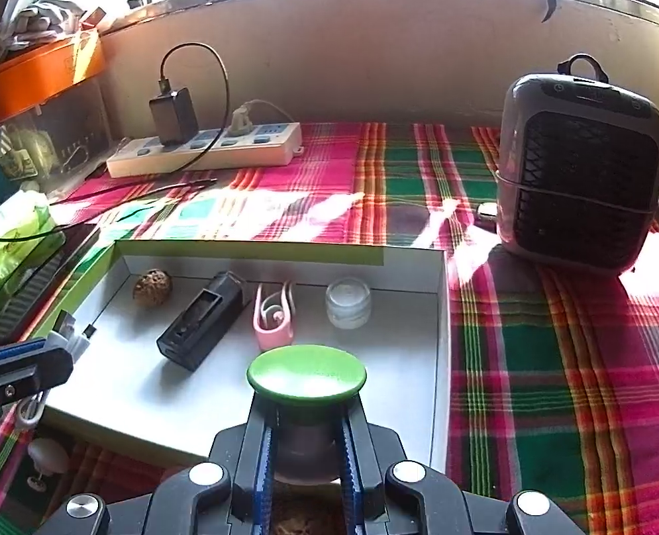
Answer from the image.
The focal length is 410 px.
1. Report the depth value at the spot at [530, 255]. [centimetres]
about 26.4 centimetres
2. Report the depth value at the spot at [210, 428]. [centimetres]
about 19.3 centimetres
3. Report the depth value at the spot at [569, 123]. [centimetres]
about 20.3 centimetres
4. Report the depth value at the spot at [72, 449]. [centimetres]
about 18.2 centimetres
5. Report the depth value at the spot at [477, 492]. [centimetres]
about 15.6 centimetres
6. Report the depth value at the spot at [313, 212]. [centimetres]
about 34.6 centimetres
